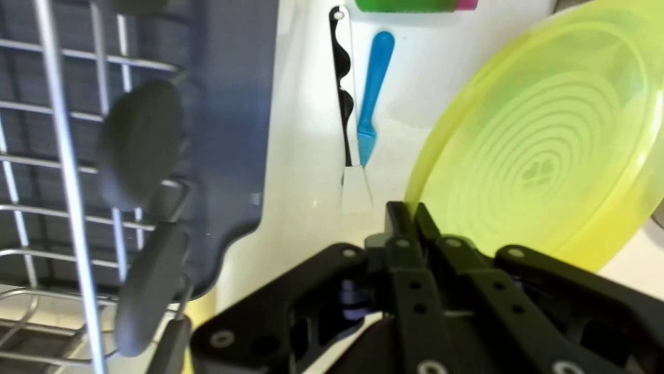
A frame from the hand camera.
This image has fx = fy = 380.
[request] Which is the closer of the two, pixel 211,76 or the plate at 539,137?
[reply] the plate at 539,137
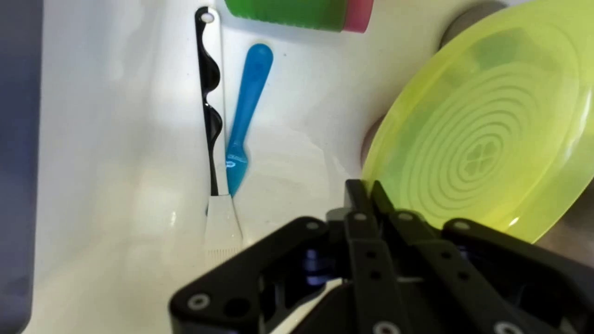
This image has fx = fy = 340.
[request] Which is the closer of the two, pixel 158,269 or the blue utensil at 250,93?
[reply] the blue utensil at 250,93
